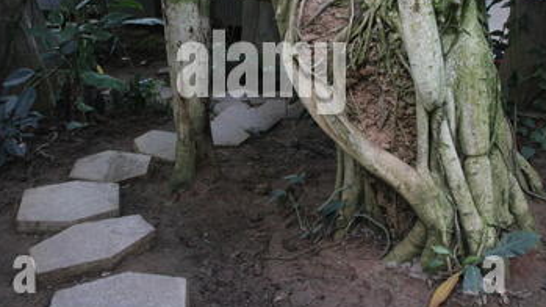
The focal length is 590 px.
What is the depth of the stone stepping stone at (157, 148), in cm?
383.5
